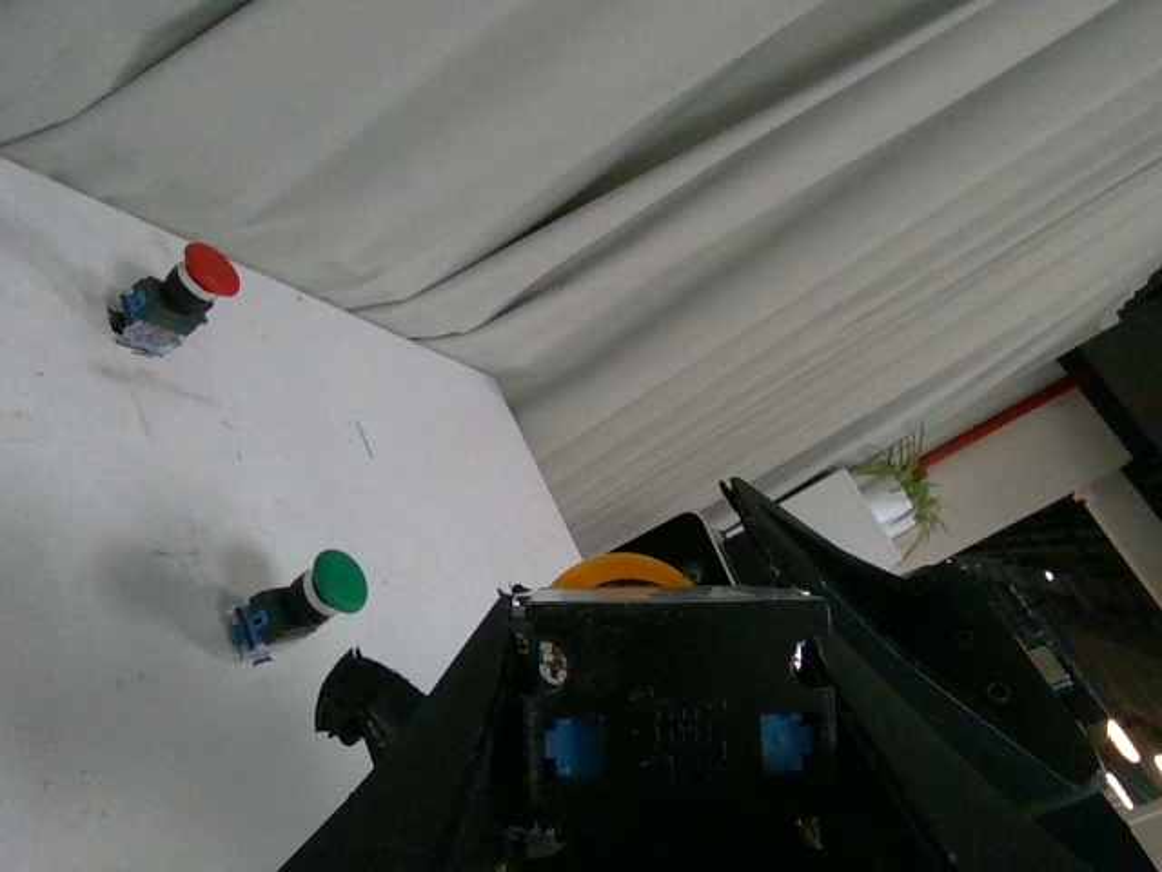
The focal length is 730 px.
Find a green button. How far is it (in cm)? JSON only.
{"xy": [340, 582], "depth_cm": 39.9}
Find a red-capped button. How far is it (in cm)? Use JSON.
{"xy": [207, 264], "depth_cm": 44.5}
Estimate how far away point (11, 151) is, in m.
0.439
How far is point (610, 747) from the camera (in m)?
0.076
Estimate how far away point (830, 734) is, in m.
0.078
